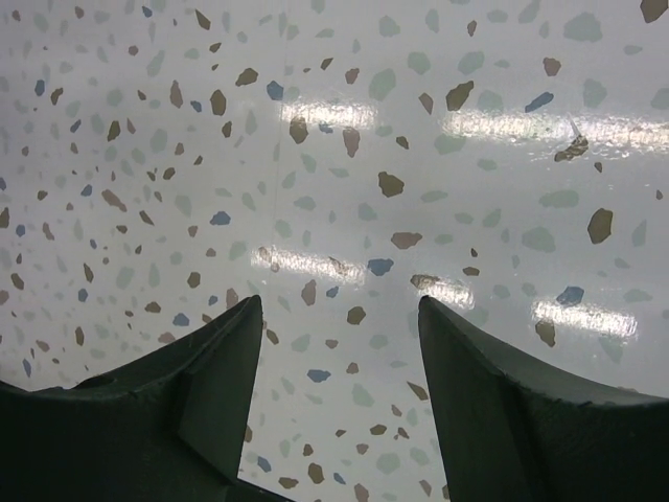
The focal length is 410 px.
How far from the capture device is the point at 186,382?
0.078 metres

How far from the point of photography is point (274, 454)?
351 mm

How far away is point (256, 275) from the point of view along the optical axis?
1.069 feet

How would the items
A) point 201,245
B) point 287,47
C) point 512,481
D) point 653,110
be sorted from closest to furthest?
point 512,481 → point 653,110 → point 287,47 → point 201,245

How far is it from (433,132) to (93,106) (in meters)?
0.295

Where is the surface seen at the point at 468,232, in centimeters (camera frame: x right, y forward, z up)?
(8.1, 26.4, 1.6)

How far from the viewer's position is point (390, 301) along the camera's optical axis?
0.291 m

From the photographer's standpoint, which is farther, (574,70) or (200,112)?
(200,112)

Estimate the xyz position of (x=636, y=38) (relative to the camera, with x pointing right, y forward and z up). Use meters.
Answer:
(0.156, 0.217, 0.117)

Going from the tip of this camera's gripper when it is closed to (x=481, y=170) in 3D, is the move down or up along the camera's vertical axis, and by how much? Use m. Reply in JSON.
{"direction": "up", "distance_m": 0.072}

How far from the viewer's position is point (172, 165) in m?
0.336

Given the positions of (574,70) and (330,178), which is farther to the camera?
(330,178)

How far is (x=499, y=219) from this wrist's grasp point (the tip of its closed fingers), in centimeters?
15.1

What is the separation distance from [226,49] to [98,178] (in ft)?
0.559

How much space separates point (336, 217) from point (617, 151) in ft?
0.573

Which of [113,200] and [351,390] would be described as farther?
[113,200]

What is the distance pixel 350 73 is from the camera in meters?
0.272

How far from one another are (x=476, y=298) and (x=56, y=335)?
16.55 inches

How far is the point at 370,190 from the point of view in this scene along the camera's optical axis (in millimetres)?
282

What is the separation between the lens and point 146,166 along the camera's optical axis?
1.134 ft

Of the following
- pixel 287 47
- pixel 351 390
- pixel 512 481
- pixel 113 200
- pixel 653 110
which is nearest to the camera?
pixel 512 481

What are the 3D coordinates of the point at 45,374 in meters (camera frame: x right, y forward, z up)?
(-0.325, 0.444, -0.128)

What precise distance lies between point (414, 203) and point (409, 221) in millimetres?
12

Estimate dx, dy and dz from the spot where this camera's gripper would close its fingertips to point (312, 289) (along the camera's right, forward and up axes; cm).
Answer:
(-2.2, 16.1, -0.6)

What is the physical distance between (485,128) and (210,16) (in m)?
0.216

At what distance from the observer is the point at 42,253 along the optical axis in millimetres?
411

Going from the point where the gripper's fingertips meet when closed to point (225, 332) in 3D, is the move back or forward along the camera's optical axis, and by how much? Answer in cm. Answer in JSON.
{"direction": "back", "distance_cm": 4.4}
